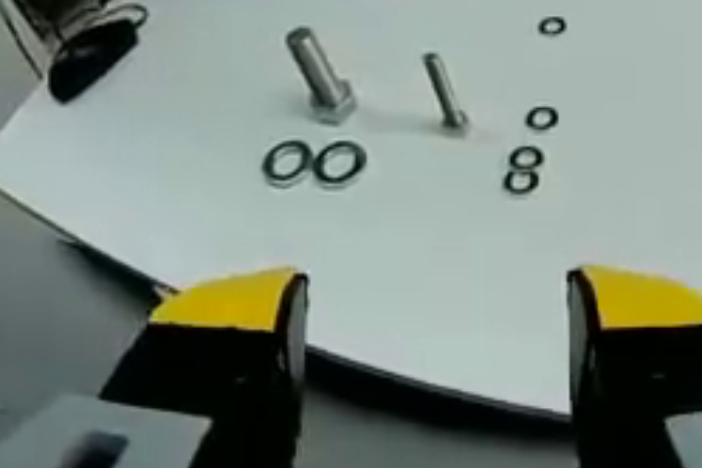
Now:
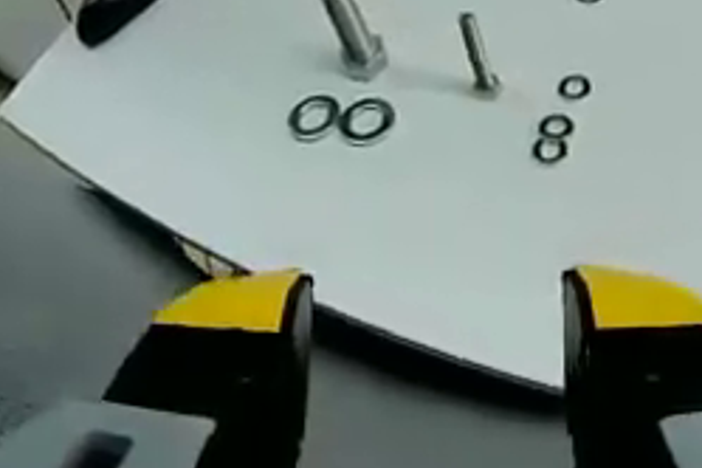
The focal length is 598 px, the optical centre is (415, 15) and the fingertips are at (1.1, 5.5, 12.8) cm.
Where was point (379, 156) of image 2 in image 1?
[352, 198]
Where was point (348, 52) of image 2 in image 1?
[317, 97]
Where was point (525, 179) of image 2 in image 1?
[497, 211]
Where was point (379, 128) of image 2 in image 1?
[351, 170]
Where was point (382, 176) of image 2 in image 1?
[357, 217]
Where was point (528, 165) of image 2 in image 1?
[500, 197]
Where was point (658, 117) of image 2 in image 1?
[626, 140]
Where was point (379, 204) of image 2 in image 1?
[357, 245]
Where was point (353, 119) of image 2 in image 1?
[326, 163]
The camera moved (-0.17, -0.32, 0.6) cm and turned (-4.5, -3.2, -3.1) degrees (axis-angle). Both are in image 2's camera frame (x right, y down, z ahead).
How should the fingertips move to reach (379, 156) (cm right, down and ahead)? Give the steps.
Same point in image 1: (352, 198)
Lens distortion: too large to triangulate
Estimated depth ≈ 34.3 cm
Right of the camera ≈ -2.1 cm
Down from the camera ≈ 8.3 cm
Offset = (right, down, depth) - fingertips = (-2.1, 8.3, 34.3) - (1.1, 5.5, 12.8) = (-3.2, 2.8, 21.5) cm
Between the fingers? no
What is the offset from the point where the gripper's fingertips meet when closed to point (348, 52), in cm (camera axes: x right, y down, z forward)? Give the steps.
Same point in image 1: (317, 97)
Lens distortion: small
Corrected for the turn = (317, 97) rotated by (4.5, 3.2, 3.1) degrees = (349, 45)
Parallax in y = 45 - 52 = -7 px, too small to triangulate
Estimated depth ≈ 38.6 cm
Right of the camera = (x - centre x) × depth / focal length = (348 - 415) × 38.6 / 598 = -4.3 cm
Down from the camera = (y - centre y) × depth / focal length = (52 - 15) × 38.6 / 598 = 2.4 cm
Offset = (right, down, depth) - fingertips = (-4.3, 2.4, 38.6) - (1.1, 5.5, 12.8) = (-5.4, -3.1, 25.8) cm
Between the fingers? no
